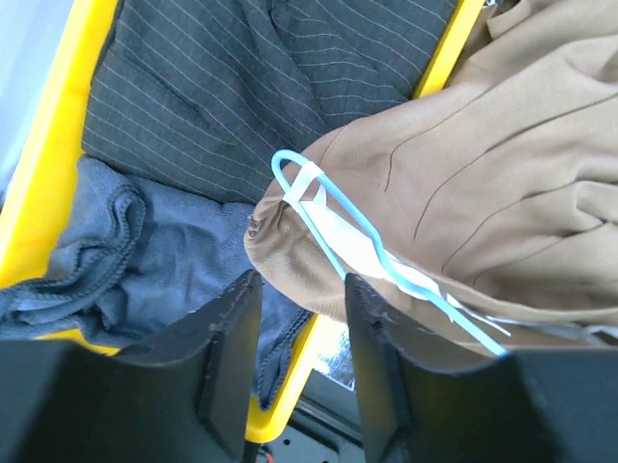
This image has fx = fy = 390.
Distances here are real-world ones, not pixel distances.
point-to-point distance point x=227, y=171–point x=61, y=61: 13 cm
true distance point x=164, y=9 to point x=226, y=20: 4 cm
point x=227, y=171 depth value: 29 cm
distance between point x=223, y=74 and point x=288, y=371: 23 cm
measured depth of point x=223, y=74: 27 cm
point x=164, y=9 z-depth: 27 cm
